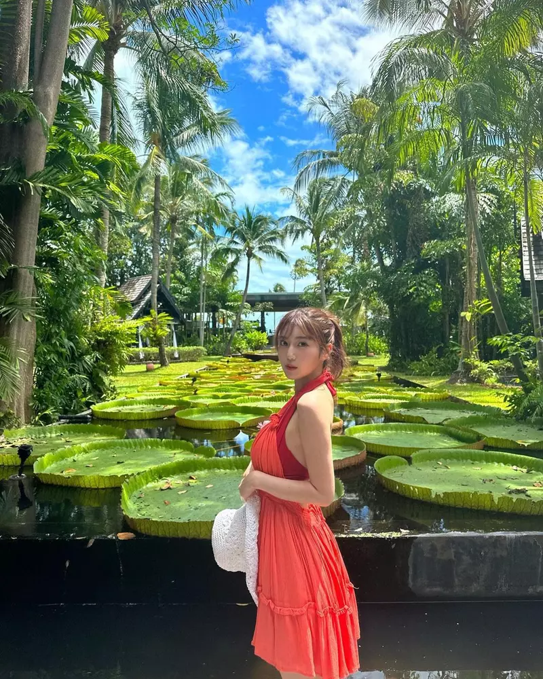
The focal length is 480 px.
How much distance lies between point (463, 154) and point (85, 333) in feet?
24.4

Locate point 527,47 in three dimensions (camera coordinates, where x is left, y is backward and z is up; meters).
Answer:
(-4.22, -7.91, 4.82)

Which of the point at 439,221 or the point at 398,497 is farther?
the point at 439,221

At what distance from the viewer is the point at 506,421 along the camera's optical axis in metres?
6.01

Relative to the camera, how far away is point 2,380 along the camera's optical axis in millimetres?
4652

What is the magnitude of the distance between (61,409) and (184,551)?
472cm

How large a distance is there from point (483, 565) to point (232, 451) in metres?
2.89

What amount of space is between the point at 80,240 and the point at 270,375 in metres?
7.48

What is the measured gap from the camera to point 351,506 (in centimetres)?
352

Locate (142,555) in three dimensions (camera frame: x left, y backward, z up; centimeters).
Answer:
(77, -285, -128)

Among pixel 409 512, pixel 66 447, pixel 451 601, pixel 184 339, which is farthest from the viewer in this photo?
pixel 184 339

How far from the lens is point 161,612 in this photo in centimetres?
279

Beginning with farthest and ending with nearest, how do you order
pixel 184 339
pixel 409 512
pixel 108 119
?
1. pixel 184 339
2. pixel 108 119
3. pixel 409 512

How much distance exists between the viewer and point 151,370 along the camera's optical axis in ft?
58.1

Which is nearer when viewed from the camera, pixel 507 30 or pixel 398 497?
pixel 398 497

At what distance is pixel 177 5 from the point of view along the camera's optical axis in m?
8.79

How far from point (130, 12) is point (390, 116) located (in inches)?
272

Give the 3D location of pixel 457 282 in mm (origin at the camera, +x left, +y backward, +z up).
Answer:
(-6449, -16641, 1992)

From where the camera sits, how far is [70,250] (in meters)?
6.60

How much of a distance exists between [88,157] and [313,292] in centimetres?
2659

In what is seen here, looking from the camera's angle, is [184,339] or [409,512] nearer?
[409,512]

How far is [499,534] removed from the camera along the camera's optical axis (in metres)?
2.81

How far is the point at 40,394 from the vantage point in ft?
20.9
